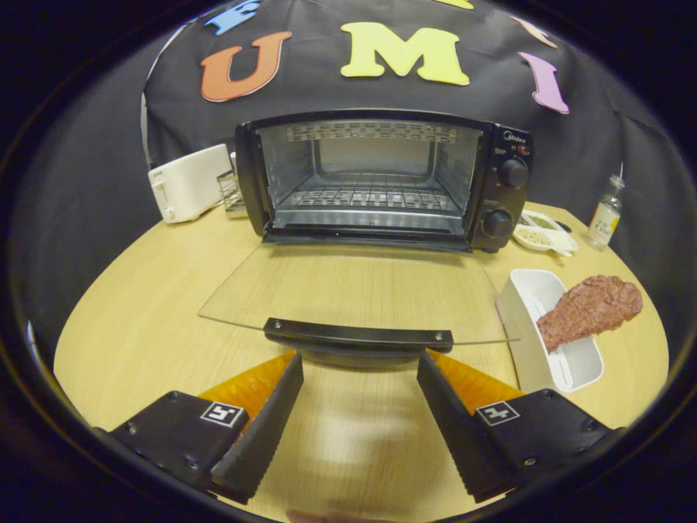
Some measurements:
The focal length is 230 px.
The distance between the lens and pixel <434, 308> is 21.8 cm.
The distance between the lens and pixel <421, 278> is 25.7 cm.
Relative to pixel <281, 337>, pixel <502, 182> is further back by 5.0 cm.
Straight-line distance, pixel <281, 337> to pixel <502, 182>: 27.6 cm.
